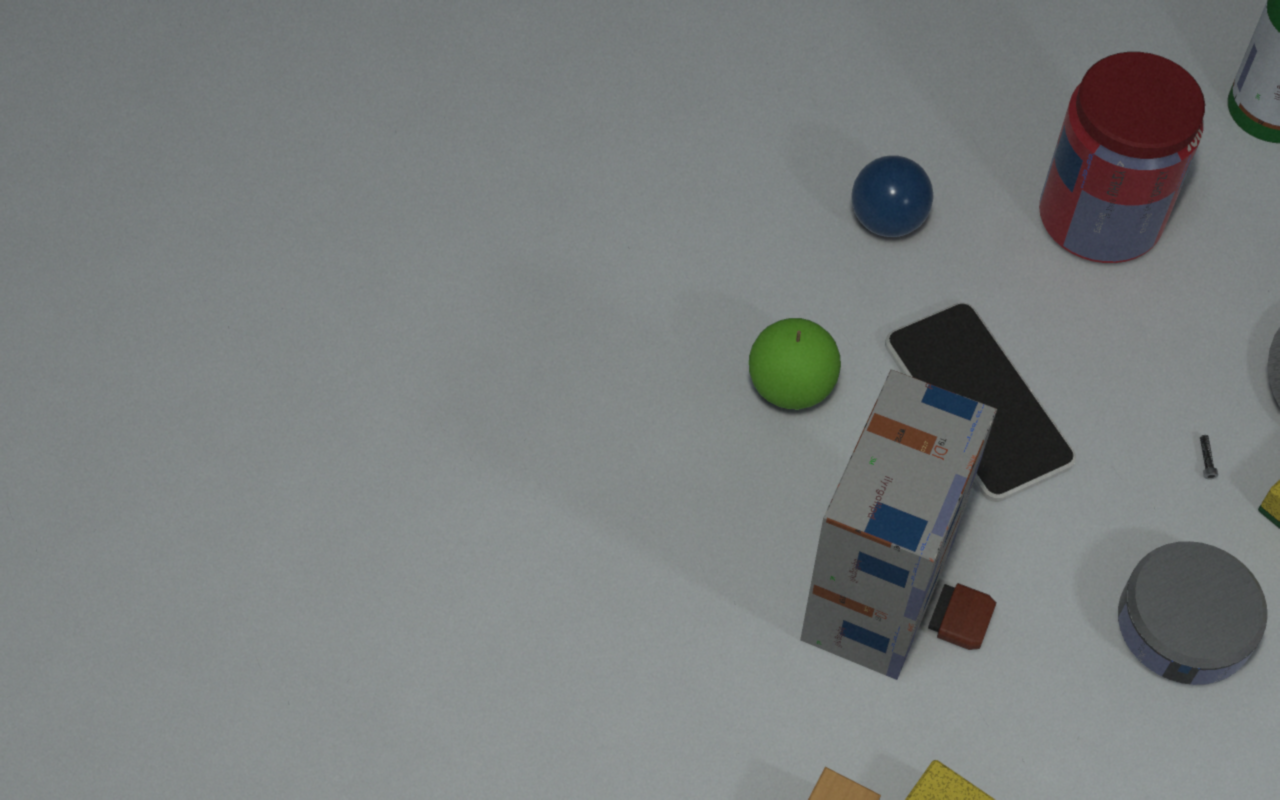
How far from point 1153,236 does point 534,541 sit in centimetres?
47.9

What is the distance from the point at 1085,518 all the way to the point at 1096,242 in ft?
0.67

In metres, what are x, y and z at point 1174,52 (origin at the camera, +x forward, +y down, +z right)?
(1.422, -0.262, 0.403)

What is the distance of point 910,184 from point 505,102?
0.31 m

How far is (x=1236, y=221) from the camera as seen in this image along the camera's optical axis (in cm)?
134.1

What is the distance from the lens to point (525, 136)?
1.38 m

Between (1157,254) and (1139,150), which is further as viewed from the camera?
(1157,254)

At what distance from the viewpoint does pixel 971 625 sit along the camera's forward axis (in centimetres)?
116.6

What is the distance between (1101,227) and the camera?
128.2cm

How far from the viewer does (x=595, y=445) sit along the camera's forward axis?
124.5 centimetres

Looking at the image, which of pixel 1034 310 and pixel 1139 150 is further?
pixel 1034 310

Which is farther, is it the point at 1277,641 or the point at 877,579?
the point at 1277,641

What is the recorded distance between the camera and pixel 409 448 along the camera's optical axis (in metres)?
1.24

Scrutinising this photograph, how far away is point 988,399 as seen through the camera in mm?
1254

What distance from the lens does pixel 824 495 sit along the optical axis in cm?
122.6

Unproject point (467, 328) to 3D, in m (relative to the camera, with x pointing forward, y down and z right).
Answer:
(1.292, -0.049, -0.118)

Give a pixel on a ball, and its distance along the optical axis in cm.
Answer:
[892,196], 128.8 cm

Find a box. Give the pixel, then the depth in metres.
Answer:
(894, 522), 1.029 metres

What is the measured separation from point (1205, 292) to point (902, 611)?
1.267ft
